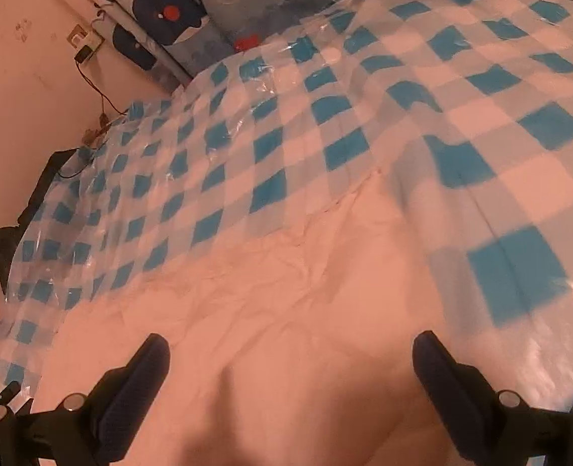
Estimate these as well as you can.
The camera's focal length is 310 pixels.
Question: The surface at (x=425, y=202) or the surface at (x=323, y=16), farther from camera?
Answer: The surface at (x=323, y=16)

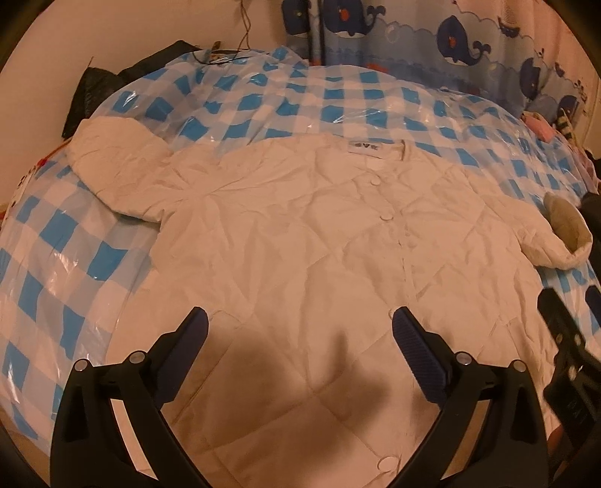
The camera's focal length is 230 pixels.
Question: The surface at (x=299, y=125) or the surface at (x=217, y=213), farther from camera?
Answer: The surface at (x=299, y=125)

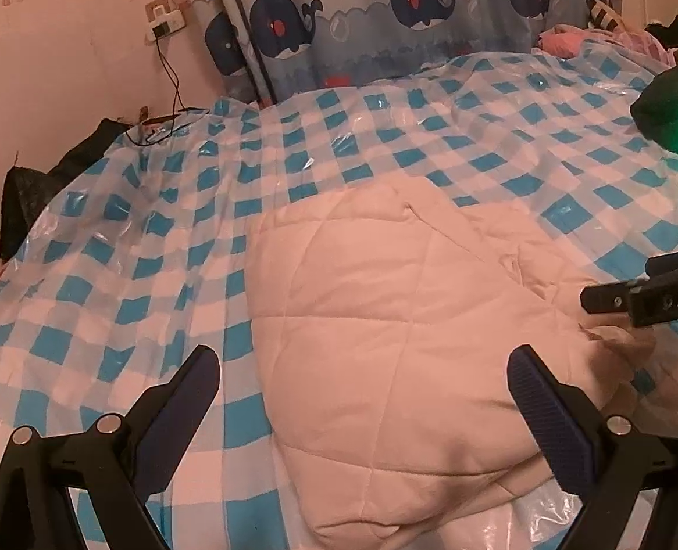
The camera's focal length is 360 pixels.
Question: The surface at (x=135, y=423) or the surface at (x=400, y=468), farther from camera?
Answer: The surface at (x=400, y=468)

